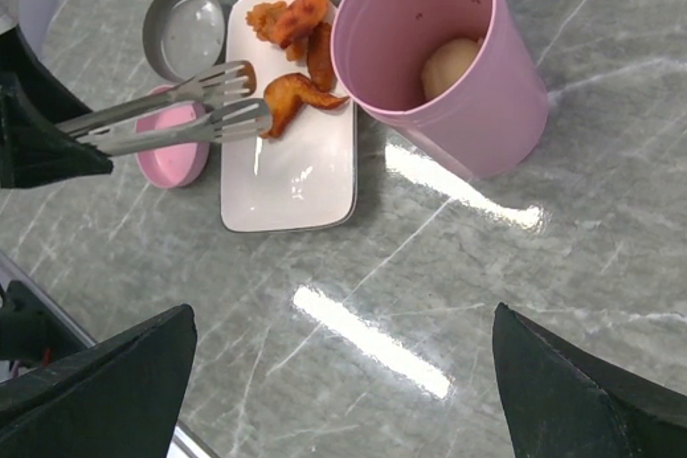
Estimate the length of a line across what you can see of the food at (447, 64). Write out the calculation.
Real size ≈ 5.3 cm
Edge pixels: (424, 92), (469, 39)
Size in the image = √((469 − 424)² + (92 − 39)²) = 70 px
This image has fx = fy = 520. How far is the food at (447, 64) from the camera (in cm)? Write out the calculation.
Depth = focal length × real size ÷ size in the image = 520 × 5.3 ÷ 70 = 39.4 cm
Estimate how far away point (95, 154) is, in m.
0.44
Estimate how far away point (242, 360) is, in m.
0.53
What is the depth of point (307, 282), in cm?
49.8
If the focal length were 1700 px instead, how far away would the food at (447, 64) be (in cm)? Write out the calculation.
Depth = focal length × real size ÷ size in the image = 1700 × 5.3 ÷ 70 = 128.7 cm
